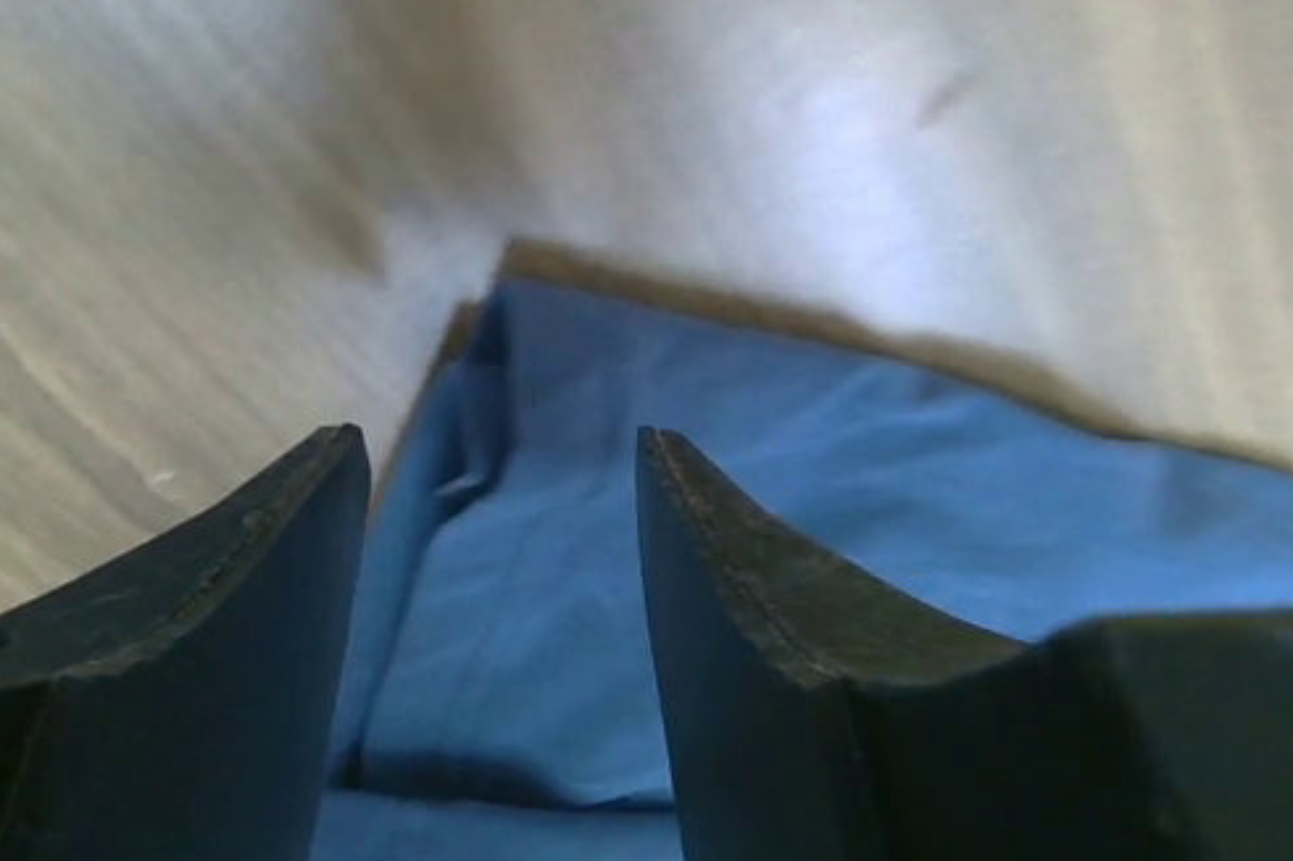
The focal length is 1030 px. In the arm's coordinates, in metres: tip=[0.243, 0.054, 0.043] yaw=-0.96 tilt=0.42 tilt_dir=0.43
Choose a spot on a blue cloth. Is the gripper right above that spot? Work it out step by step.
Blue cloth: pixel (499, 799)
Spot straight below the gripper: (490, 348)
Offset right in the image ≈ -0.001 m
Offset up in the image ≈ -0.115 m
Image right, in the arm's axes = (cos(yaw), sin(yaw)) = (cos(-0.96), sin(-0.96)) = (0.574, -0.819)
Image up, in the arm's axes = (-sin(yaw), cos(yaw)) = (0.819, 0.574)
Move = offset right · image right + offset up · image up = -0.001 · (0.574, -0.819) + (-0.115) · (0.819, 0.574) = (-0.095, -0.065) m
Target = tip + move = (0.243, 0.054) + (-0.095, -0.065) = (0.148, -0.011) m
Distance to move = √((-0.095)² + (-0.065)²) = 0.115 m
Lined up (within 0.02 m)? 0.115 ≥ 0.02, so no
